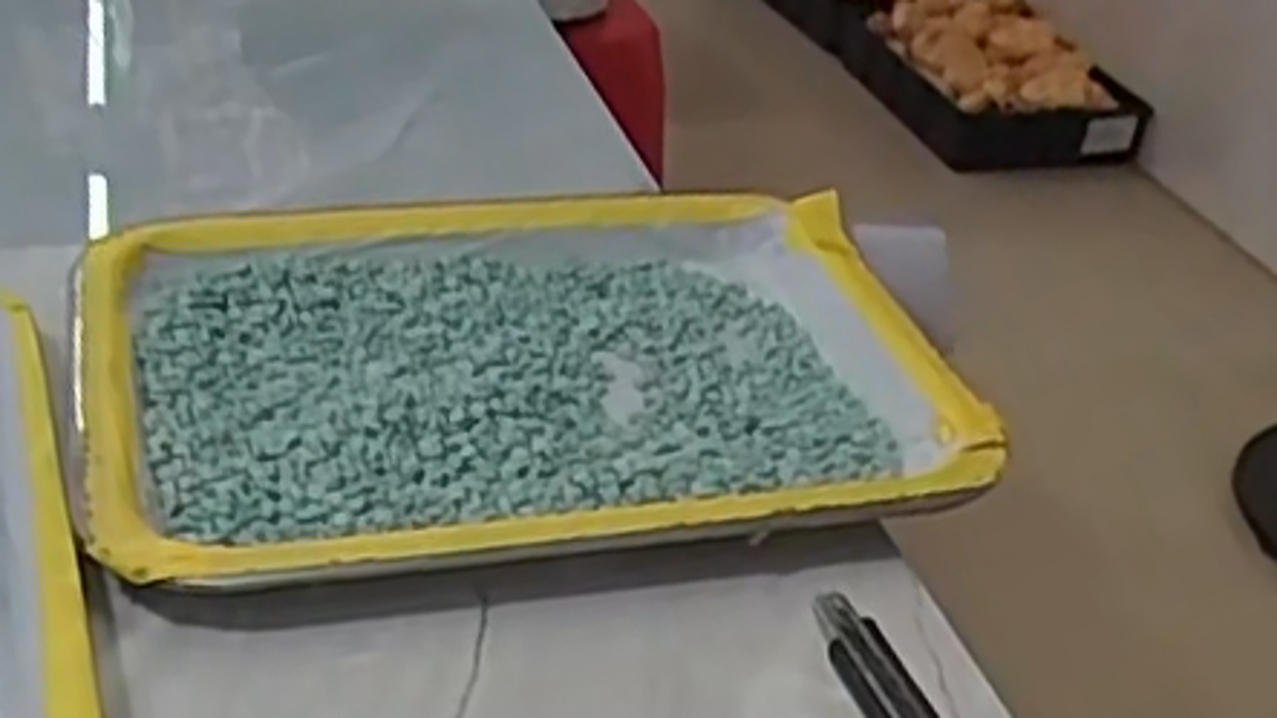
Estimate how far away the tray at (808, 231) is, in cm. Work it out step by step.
Edge pixels: (82, 471), (999, 413)
Physical size ≈ 28.3 cm
Size in the image = √((999 − 82)² + (471 − 413)²) = 919 px
Focal length ≈ 1620 px
Distance = focal length × physical size / size in the image = 1620 × 28.3 / 919 = 49.9 cm
